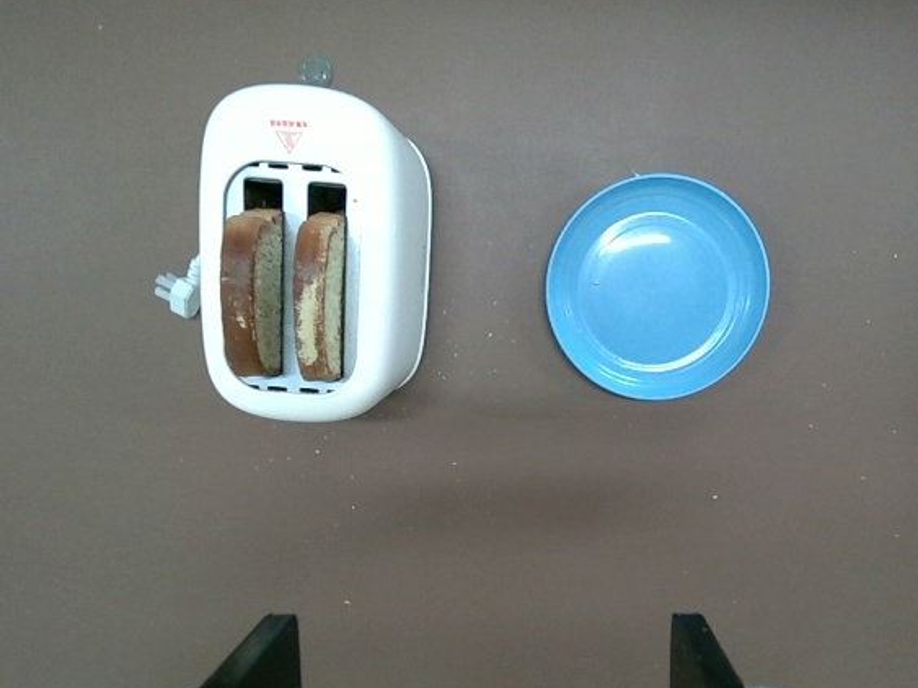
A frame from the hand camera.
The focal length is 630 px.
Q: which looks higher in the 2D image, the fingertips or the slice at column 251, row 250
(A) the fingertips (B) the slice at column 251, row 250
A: B
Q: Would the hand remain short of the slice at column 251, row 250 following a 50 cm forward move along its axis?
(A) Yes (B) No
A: B
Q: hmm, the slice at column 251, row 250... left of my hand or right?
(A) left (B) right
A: A
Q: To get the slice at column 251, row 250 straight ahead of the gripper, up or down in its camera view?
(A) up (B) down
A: A
